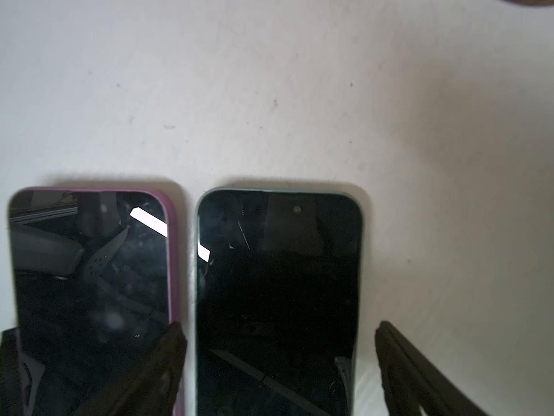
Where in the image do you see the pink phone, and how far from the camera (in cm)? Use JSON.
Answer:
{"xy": [91, 287], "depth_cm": 10.4}

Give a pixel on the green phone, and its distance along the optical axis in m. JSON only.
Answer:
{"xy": [278, 287], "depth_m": 0.105}

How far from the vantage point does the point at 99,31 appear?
0.335 feet

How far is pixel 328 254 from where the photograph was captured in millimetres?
104

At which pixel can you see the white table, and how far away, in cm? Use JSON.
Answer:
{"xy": [264, 89], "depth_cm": 10.4}

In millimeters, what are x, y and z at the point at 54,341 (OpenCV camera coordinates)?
(-101, 56, 106)

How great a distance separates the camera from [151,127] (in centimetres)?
10.4

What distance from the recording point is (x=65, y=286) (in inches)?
4.12

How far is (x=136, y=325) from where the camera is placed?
10.5 centimetres

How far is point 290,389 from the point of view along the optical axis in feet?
0.355

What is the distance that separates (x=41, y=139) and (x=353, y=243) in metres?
0.147

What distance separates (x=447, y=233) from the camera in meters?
0.108

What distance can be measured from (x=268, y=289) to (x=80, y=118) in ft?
0.365

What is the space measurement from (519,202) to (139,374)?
0.165m

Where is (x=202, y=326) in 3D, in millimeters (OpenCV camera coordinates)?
(-33, 50, 106)

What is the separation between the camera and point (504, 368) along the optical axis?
0.111m

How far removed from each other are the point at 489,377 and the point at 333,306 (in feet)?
0.273
